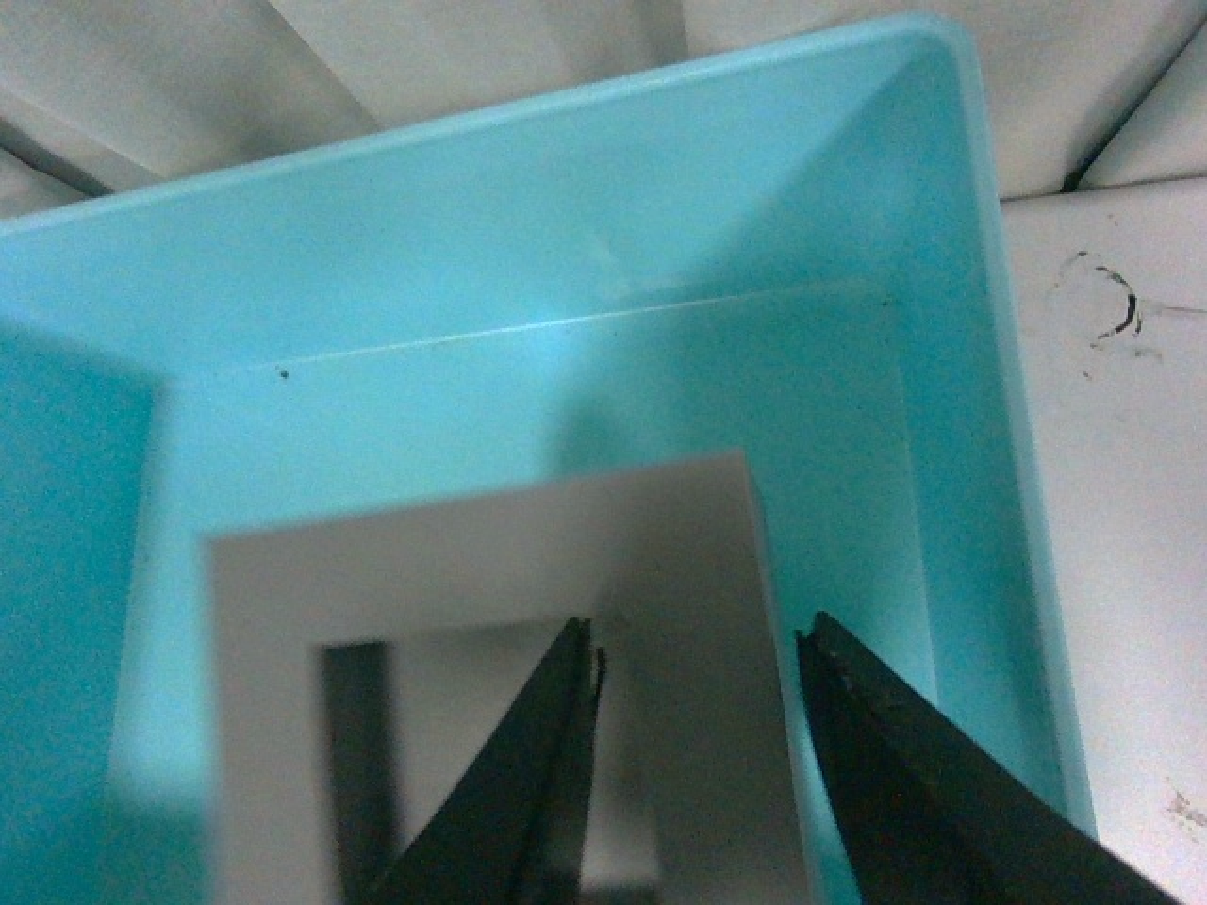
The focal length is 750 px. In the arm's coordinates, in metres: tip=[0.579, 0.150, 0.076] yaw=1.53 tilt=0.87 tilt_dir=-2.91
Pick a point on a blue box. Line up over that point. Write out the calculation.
Blue box: at (736, 249)
Spot straight below the gripper: (663, 630)
Gap right in the image ~ 0.000 m
Gap up in the image ~ 0.121 m
Image right, in the arm's axes = (cos(yaw), sin(yaw)) = (cos(1.53), sin(1.53)) = (0.041, 0.999)
Image up, in the arm's axes = (-sin(yaw), cos(yaw)) = (-0.999, 0.041)
Move = gap right * image right + gap up * image up = 0.000 * (0.041, 0.999) + 0.121 * (-0.999, 0.041) = (-0.121, 0.005) m
New position = tip + move = (0.579, 0.150) + (-0.121, 0.005) = (0.458, 0.155) m
Distance to move = sqrt((-0.121)**2 + 0.005**2) = 0.121 m
Lined up to begin with (within 0.02 m)? 0.121 >= 0.02, so no
